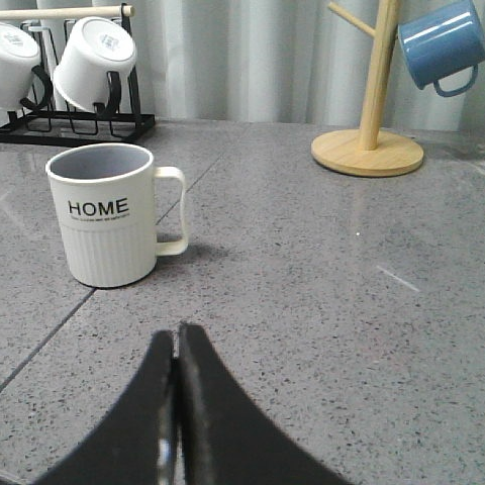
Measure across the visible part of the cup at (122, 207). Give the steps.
True size ≈ 11.4 cm
Edge pixels: (107, 144), (139, 279)
Apparent size = sqrt((139 - 107)^2 + (279 - 144)^2) = 139 px
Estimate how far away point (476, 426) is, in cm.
26.9
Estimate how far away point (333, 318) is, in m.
0.352
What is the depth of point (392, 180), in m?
0.551
